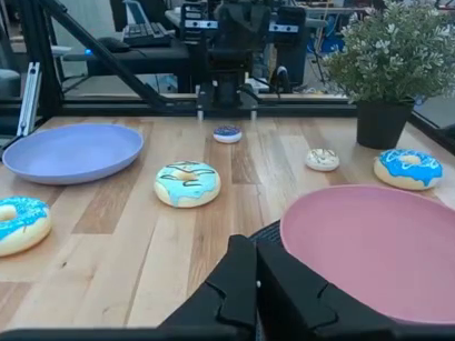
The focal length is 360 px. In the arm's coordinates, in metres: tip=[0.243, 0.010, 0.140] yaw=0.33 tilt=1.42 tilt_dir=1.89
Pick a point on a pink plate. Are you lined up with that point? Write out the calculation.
Pink plate: pixel (409, 257)
Going straight down, the gripper lands: below the picture
Gap right in the picture ≈ 0.173 m
Gap up in the picture ≈ 0.175 m
Picture right, in the arm's axes = (cos(yaw), sin(yaw)) = (cos(0.33), sin(0.33)) = (0.946, 0.324)
Picture up, in the arm's axes = (-sin(yaw), cos(yaw)) = (-0.324, 0.946)
Move = gap right × picture right + gap up × picture up = 0.173 × (0.946, 0.324) + 0.175 × (-0.324, 0.946) = (0.107, 0.222) m
Goal = tip + move = (0.243, 0.010) + (0.107, 0.222) = (0.350, 0.232) m
Length of the move = √(0.107² + 0.222²) = 0.246 m
Lined up (within 0.02 m)? 0.246 ≥ 0.02, so no
